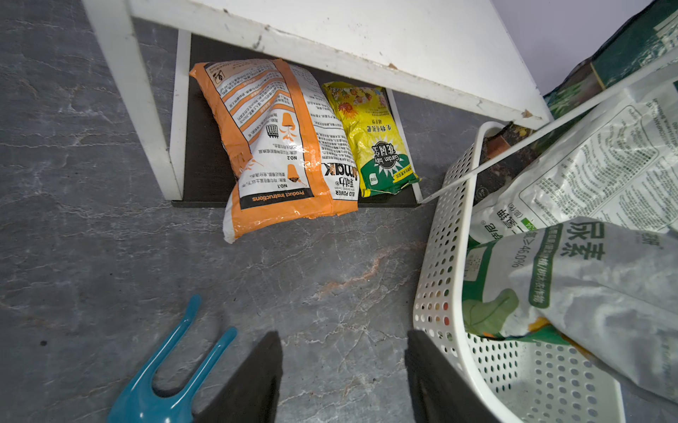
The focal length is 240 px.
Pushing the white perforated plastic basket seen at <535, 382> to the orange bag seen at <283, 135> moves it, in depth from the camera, closer
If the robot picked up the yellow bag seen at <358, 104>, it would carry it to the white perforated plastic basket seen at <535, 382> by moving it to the right in the frame.
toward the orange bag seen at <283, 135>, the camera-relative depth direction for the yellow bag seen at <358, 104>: closer
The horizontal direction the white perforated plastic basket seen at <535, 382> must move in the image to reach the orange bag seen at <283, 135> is left.
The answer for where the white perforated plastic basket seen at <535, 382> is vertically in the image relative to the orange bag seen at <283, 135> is down.
